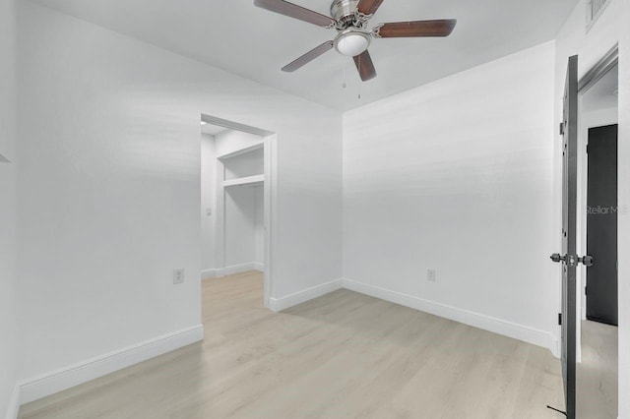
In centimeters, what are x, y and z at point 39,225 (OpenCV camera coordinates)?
(-179, 11, 174)

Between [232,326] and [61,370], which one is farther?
[232,326]

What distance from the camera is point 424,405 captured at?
165 cm

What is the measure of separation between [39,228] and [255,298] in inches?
90.5

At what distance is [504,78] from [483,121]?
1.30 ft

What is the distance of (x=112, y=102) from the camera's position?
6.65 feet

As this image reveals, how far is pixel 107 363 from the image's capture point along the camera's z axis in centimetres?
197

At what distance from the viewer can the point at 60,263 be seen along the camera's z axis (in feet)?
5.97

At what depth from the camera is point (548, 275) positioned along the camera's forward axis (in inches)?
89.1

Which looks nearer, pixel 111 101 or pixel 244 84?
pixel 111 101

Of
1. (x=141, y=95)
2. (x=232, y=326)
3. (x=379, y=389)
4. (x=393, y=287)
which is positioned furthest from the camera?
(x=393, y=287)

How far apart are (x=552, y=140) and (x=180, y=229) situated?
10.7 ft

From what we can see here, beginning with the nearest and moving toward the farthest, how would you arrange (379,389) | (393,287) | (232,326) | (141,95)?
(379,389) < (141,95) < (232,326) < (393,287)

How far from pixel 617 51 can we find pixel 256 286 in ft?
13.5

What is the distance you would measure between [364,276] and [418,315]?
87 cm

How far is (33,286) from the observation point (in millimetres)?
1727

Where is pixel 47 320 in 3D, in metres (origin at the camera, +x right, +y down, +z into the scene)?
(-1.77, 0.73, 1.77)

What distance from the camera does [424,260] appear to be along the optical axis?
10.0 ft

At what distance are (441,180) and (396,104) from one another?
3.62ft

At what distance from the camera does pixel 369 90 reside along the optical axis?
10.4 feet

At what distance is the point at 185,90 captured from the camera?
2.40m

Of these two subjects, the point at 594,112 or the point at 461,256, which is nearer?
the point at 594,112

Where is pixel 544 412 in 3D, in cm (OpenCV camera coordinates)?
(135, 119, 157)
